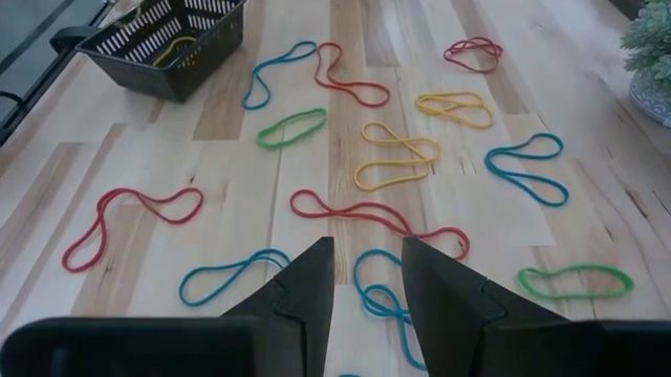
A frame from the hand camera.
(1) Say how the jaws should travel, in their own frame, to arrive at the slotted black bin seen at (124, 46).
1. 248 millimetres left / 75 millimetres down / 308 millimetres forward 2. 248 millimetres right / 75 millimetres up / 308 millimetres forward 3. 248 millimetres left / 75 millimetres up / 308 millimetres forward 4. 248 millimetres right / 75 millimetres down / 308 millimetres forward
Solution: 3.
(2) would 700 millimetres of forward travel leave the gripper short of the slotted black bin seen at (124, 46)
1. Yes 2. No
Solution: 2.
